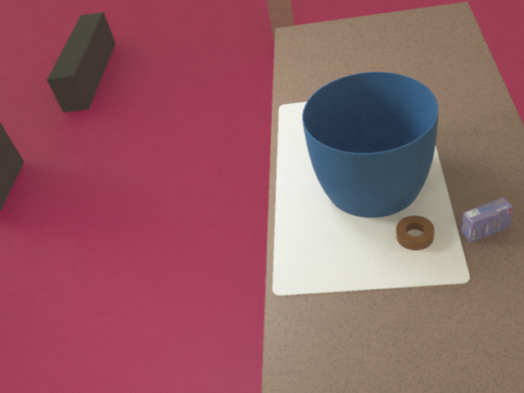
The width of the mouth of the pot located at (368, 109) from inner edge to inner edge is 23cm.
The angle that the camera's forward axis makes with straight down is 46°.
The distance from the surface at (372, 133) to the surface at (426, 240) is 28cm.
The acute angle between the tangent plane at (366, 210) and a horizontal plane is 73°.
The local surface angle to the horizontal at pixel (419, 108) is 87°.
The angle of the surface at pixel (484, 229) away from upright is 0°.
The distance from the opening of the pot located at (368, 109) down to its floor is 17cm.
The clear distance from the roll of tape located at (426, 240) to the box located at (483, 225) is 5cm.
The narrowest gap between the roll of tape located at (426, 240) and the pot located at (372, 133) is 2cm.
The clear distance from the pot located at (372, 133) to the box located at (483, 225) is 9cm.
